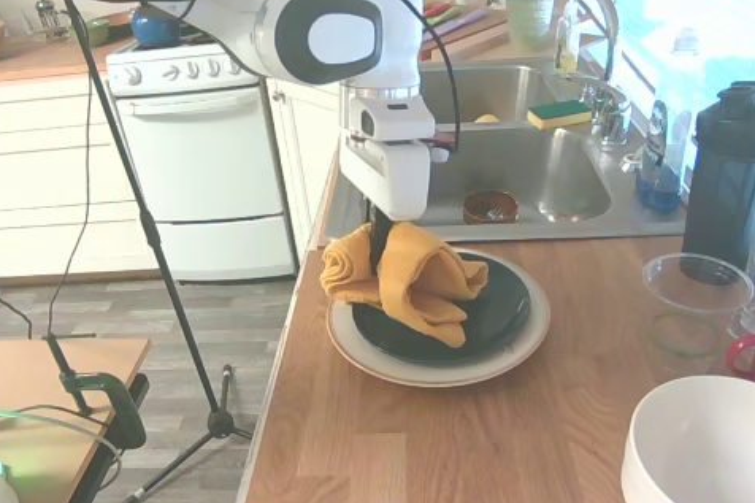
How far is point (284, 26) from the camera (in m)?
0.563
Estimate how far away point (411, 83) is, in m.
0.647
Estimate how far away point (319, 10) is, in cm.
56.0
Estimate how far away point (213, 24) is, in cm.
64.2
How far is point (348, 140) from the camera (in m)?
0.765
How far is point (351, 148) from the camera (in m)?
0.751
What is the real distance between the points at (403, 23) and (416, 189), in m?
0.165
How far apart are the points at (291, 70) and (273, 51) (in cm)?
2.4
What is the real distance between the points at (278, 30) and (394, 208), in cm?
20.1
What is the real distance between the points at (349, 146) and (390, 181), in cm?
15.8
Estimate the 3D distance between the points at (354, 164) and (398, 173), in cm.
13.9
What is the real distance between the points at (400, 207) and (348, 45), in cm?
16.3
